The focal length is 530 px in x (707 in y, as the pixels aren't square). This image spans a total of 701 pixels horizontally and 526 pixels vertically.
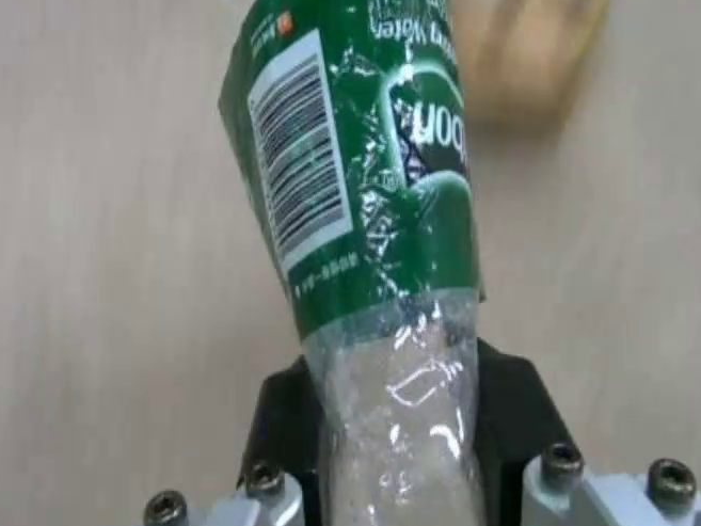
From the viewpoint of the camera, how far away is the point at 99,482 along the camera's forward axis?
191 millimetres

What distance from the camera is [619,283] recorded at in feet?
1.127

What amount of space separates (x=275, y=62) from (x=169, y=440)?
0.468ft

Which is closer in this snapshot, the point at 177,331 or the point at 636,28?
the point at 177,331

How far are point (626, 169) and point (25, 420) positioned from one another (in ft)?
1.334

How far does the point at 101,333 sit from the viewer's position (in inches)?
8.45

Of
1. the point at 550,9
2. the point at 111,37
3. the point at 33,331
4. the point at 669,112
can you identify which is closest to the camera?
the point at 33,331

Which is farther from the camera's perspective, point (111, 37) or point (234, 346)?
point (111, 37)

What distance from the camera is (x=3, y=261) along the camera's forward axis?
0.702 ft

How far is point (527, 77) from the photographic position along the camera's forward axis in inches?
12.97

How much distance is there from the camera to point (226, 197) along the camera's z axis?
0.870ft

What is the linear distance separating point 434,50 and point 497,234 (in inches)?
9.07

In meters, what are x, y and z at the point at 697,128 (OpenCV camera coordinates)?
(0.312, -0.090, 0.473)

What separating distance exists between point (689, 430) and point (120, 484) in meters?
0.314

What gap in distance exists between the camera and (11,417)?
0.625 feet

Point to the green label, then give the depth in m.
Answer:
[363, 173], 0.099 m

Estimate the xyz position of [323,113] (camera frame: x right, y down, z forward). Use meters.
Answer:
(-0.005, -0.021, 0.101)

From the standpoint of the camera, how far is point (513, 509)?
9.2 centimetres
